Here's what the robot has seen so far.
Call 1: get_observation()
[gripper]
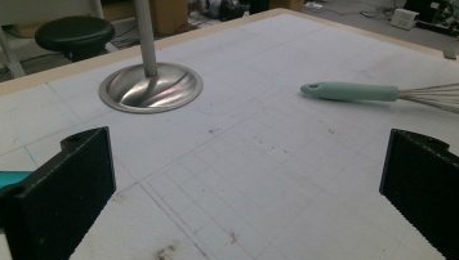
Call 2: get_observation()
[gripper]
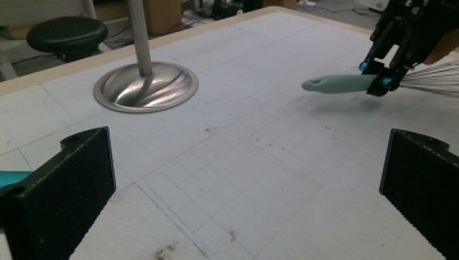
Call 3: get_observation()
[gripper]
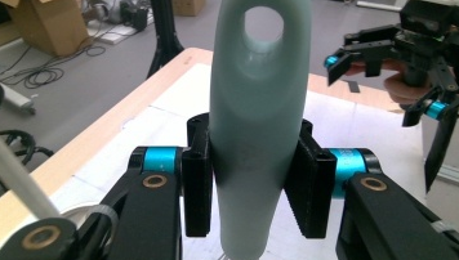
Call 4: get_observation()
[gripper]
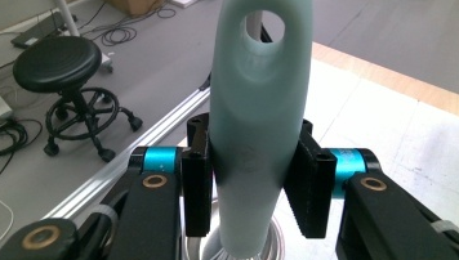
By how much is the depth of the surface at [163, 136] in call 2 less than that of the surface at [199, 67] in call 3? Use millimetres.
368mm
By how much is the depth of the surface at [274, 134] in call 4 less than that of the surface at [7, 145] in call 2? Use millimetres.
217mm
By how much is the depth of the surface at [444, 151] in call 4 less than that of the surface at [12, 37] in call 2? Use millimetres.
1518mm
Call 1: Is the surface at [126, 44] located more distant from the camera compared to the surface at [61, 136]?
yes
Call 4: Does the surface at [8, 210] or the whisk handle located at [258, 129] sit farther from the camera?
the surface at [8, 210]
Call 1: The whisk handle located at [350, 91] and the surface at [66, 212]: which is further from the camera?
the whisk handle located at [350, 91]
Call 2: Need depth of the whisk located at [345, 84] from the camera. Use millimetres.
367mm
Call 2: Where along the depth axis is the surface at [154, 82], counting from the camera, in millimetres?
396mm
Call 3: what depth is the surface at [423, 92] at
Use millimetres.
335mm
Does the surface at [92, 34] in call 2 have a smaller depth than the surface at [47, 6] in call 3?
yes
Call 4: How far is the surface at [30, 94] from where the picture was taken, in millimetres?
1485mm
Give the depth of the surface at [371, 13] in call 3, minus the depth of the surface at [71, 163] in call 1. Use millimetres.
2552mm
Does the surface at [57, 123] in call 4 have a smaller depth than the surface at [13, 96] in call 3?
yes
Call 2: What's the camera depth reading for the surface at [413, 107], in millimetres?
395mm
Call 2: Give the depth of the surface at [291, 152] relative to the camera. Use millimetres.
309mm
